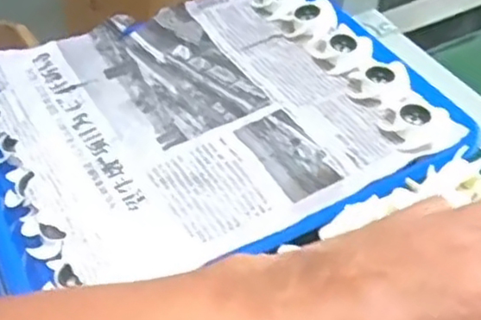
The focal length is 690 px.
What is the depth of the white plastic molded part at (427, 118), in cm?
48.2
